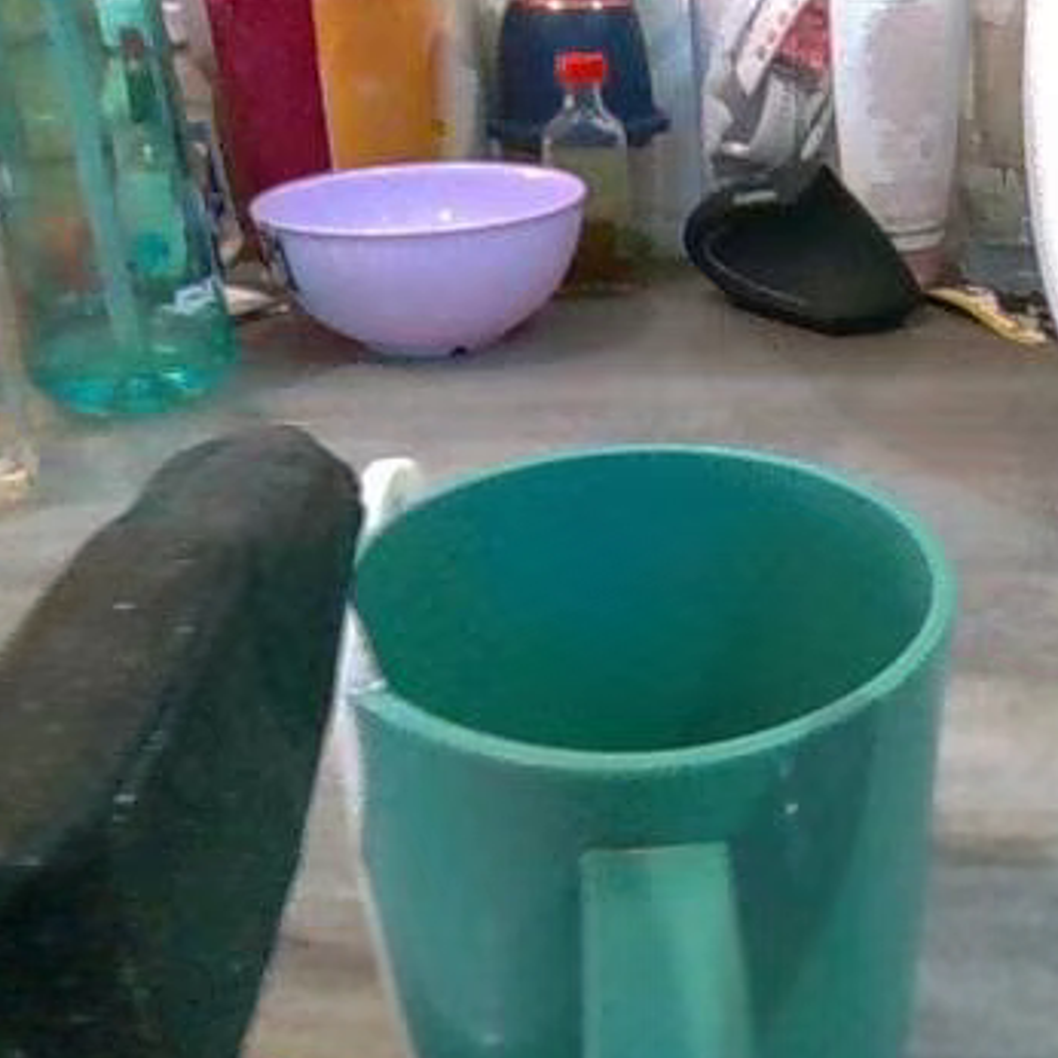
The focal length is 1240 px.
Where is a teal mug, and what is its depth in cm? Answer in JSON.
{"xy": [649, 698], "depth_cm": 20.4}
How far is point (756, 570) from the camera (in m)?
0.192
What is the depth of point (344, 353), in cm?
52.1
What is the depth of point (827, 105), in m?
0.551
